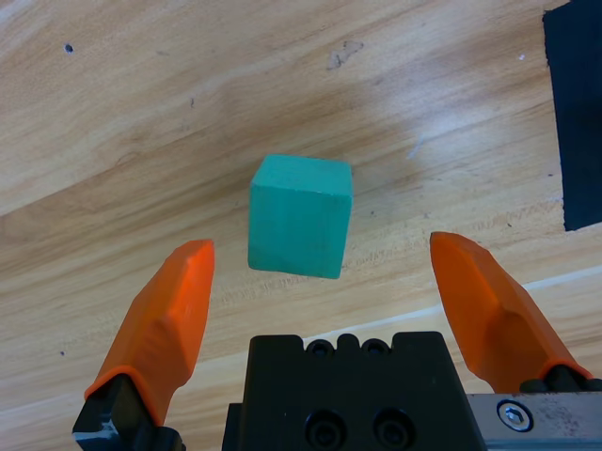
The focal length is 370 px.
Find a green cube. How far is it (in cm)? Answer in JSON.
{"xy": [301, 214], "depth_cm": 14.8}
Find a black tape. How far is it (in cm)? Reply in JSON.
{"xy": [577, 113], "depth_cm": 15.8}
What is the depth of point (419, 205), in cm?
18.5
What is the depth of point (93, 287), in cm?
22.9
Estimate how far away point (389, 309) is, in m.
0.218
